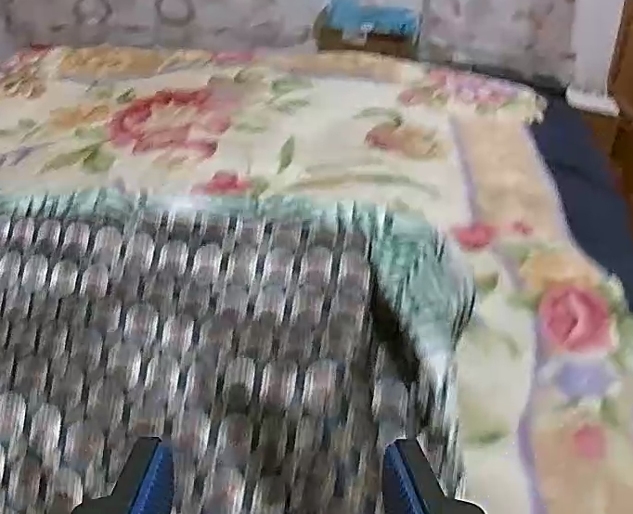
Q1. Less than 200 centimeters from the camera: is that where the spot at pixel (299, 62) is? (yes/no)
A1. Yes

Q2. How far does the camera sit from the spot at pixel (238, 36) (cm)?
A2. Roughly 192.4 centimeters

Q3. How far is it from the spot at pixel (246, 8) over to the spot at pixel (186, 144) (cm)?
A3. Roughly 111.9 centimeters

